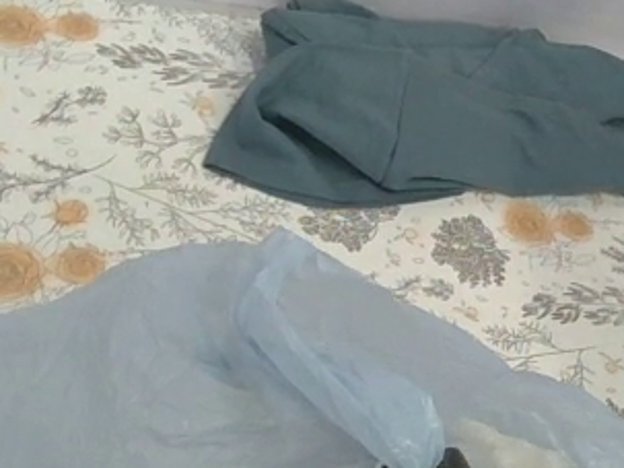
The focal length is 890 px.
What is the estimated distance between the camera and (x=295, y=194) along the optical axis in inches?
24.53

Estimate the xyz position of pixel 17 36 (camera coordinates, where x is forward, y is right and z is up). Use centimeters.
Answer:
(65.9, -19.7, 13.2)

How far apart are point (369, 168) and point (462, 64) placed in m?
0.142

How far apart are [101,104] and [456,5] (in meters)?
0.305

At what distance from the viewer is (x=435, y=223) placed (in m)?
0.639

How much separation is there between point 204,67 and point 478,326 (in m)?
0.276

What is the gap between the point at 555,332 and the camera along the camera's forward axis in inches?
23.80

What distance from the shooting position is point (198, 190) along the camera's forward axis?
0.613m

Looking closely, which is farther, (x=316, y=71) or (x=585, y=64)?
(x=585, y=64)

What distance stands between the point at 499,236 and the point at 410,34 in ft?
0.598

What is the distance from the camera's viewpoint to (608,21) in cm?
78.7

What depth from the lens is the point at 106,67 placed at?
661 millimetres

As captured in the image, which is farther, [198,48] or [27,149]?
[198,48]

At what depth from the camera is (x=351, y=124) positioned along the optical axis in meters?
0.628

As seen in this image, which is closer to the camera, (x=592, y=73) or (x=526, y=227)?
(x=526, y=227)

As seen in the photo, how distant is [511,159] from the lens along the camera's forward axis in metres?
0.667

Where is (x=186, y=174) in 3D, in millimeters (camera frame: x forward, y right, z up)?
(620, -81, 38)

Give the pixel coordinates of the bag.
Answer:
[101, 415]
